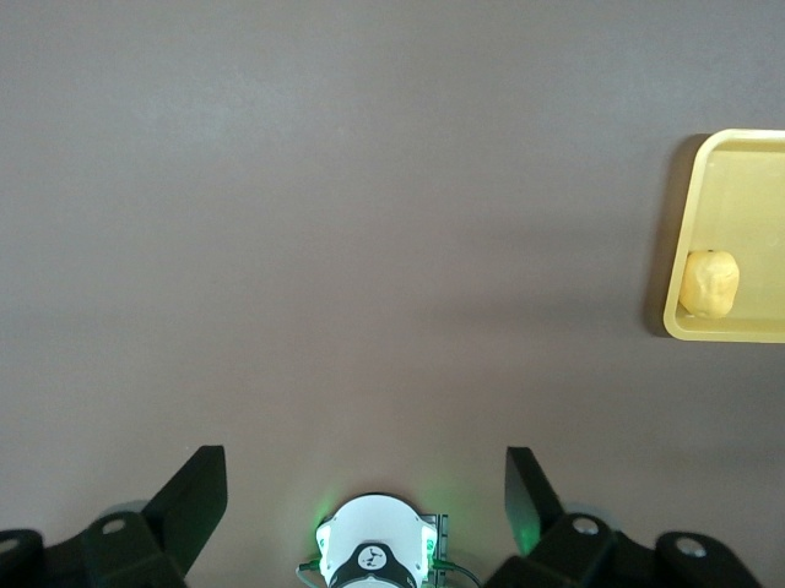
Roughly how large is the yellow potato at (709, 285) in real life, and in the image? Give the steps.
Physical span ~ 8.2 cm
Opposite edges: (704, 316), (716, 251)
Span in pixels = sqrt((716 - 704)**2 + (316 - 251)**2) = 66 px
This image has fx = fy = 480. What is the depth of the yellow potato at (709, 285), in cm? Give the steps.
Distance = focal length * physical span / span in pixels = 480 * 8.2 / 66 = 59.6 cm
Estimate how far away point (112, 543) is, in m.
0.101
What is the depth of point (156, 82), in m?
0.568
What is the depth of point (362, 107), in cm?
57.1
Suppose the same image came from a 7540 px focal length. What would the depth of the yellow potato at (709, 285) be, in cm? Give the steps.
Distance = focal length * physical span / span in pixels = 7540 * 8.2 / 66 = 936.8 cm
